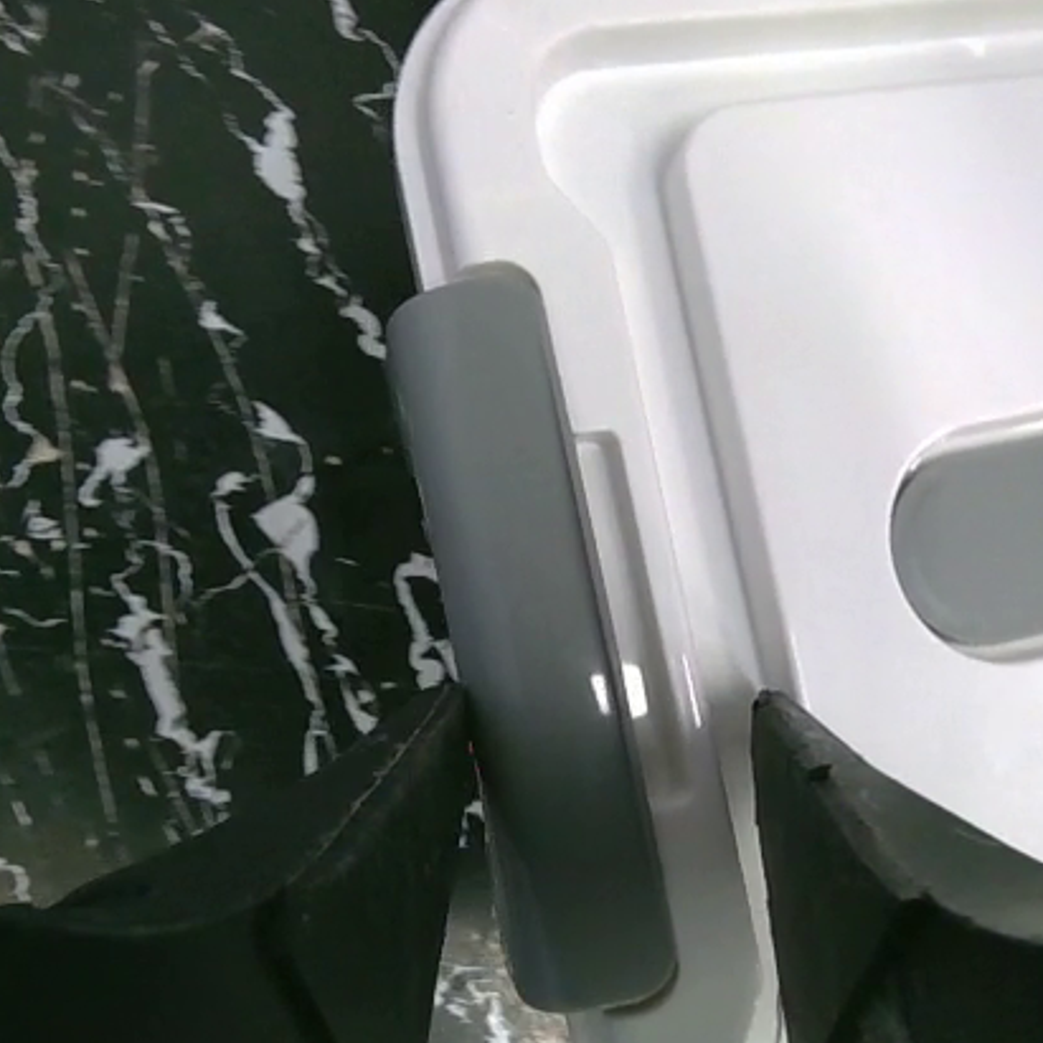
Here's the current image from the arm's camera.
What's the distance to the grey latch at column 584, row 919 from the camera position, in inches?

It's 5.1 in away.

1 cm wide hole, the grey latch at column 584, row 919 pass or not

no

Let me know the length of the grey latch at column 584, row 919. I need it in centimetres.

Looks like 9.7 cm.

